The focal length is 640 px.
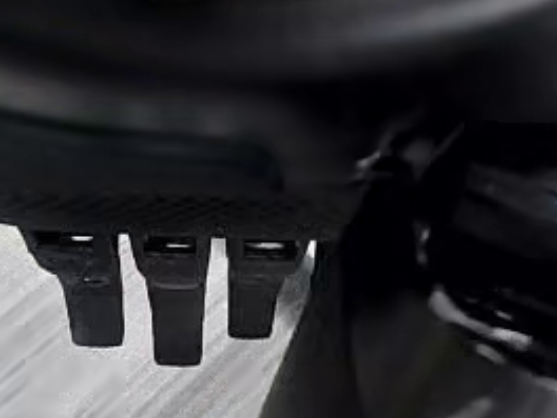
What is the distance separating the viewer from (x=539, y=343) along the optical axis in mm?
60

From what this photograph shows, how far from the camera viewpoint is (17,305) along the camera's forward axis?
600mm

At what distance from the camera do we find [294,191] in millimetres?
72

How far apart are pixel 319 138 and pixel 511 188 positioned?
20 millimetres

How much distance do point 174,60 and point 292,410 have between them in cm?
3.8

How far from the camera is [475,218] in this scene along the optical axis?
0.218 feet

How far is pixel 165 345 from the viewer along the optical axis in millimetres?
192

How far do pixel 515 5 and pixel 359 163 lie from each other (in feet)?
0.064

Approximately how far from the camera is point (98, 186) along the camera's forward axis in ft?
0.249

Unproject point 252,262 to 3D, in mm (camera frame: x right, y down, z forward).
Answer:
(-5, 11, 126)

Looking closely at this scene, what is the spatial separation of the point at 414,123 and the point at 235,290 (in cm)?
9.4

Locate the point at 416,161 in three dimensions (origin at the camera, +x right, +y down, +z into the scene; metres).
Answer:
(0.014, -0.004, 0.068)

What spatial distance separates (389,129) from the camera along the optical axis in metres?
0.063

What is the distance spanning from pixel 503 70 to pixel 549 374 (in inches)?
1.04

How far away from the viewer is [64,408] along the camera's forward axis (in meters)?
0.580

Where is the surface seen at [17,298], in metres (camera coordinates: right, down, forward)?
(-0.249, 0.085, 0.603)

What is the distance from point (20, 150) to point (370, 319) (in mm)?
39

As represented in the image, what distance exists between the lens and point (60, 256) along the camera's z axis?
12.6 centimetres
